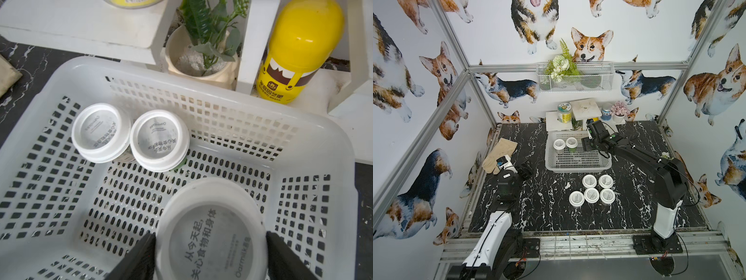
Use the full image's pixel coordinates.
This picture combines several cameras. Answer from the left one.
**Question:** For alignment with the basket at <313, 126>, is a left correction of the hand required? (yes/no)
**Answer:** no

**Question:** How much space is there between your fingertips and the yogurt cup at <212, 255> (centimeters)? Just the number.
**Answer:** 1.2

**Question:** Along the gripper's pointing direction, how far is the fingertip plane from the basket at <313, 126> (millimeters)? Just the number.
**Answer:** 105

